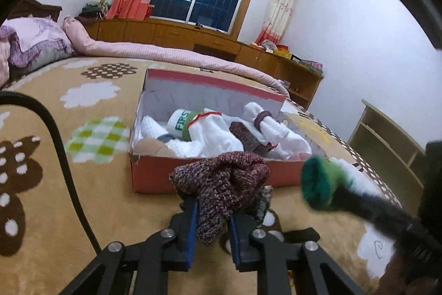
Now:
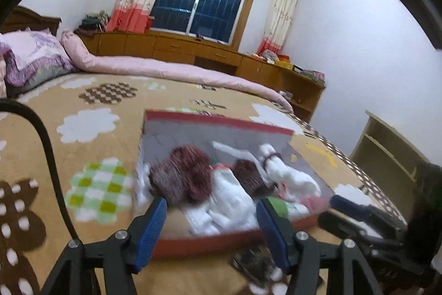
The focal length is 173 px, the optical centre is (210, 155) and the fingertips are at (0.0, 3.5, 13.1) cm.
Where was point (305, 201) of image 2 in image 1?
[296, 155]
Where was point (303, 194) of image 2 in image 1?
[295, 151]
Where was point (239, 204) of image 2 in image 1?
[230, 146]
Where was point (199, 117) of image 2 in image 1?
[196, 77]
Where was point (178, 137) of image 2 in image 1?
[175, 95]
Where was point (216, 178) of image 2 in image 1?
[207, 122]
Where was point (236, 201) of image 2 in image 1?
[227, 143]
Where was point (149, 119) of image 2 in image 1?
[149, 77]
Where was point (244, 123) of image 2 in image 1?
[238, 85]
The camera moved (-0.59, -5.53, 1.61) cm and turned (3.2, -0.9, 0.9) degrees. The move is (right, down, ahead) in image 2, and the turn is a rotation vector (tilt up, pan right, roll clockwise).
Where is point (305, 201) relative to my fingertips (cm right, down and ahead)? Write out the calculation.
In image 1: (296, 155)
Lens distortion: too large to triangulate
Depth by eye ≈ 22.1 cm
Right of the camera ≈ 14.0 cm
Down from the camera ≈ 6.7 cm
From the fingertips = (right, down, depth) - fingertips = (14.0, 6.7, 22.1) - (0.0, 3.5, 13.1) = (14.0, 3.2, 9.0) cm
Would closing now pinch that exact spot? no
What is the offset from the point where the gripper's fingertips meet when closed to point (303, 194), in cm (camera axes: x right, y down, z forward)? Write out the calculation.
In image 1: (295, 151)
Lens distortion: too large to triangulate
Depth by eye ≈ 24.7 cm
Right of the camera ≈ 15.2 cm
Down from the camera ≈ 6.4 cm
From the fingertips = (right, down, depth) - fingertips = (15.2, 6.4, 24.7) - (0.0, 3.5, 13.1) = (15.2, 2.9, 11.6) cm
Would closing now pinch that exact spot? no
